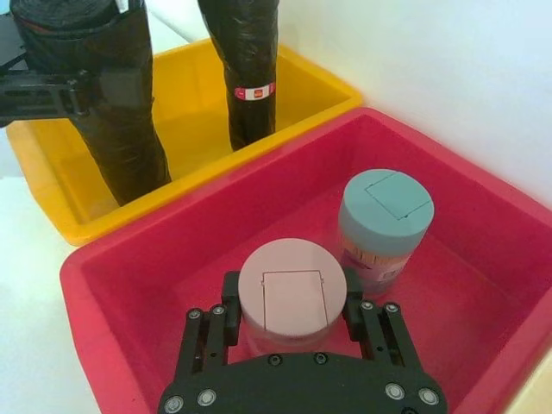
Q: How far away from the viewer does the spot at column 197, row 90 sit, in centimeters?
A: Approx. 36.6 cm
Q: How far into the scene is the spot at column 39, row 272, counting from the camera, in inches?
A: Approx. 9.8 in
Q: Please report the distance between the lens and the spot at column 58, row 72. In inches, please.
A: Approx. 6.2 in
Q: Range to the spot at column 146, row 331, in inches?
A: Approx. 8.5 in
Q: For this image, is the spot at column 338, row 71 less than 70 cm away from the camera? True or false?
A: True
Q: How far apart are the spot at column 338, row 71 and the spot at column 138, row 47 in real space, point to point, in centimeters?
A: Approx. 19.1 cm
